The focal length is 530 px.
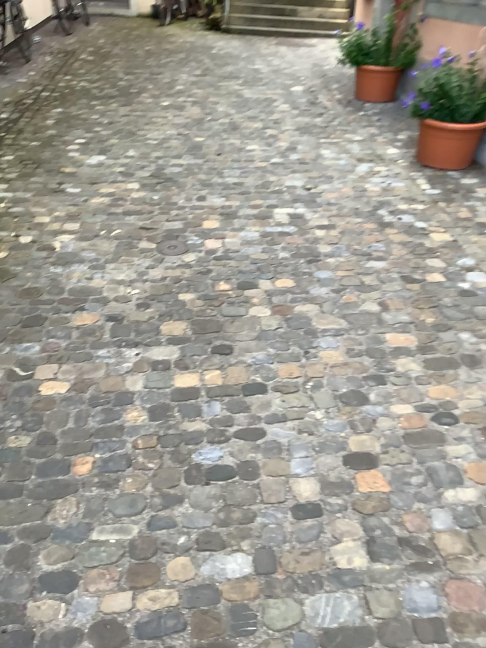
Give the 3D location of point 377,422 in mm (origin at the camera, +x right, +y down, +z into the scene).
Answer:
(502, 393, 1970)

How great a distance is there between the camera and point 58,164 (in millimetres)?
4047

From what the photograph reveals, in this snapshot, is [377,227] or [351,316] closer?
[351,316]

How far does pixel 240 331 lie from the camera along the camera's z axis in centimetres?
241

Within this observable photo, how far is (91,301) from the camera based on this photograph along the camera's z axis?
2582 millimetres

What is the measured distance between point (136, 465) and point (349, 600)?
0.79 m

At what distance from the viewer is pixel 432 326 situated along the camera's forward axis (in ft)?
8.09

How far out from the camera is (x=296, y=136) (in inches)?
184

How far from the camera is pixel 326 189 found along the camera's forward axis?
3738 millimetres

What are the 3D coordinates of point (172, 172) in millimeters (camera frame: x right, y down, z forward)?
(-519, -1076, 3936)

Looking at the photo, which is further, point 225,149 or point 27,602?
point 225,149

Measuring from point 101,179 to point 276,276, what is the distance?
174 cm

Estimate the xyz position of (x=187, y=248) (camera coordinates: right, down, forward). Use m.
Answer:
(-0.31, -0.39, 3.02)

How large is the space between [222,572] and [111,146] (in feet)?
12.2

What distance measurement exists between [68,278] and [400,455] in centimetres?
184

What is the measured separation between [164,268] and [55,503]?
145 cm

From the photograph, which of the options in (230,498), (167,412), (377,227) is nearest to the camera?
(230,498)

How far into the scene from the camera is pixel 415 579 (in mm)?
1484

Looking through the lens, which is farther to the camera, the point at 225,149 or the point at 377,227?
the point at 225,149

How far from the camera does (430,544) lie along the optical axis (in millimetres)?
1575

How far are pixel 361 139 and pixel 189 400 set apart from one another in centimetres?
348

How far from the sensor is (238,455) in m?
1.85

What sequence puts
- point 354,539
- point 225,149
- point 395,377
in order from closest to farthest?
point 354,539, point 395,377, point 225,149
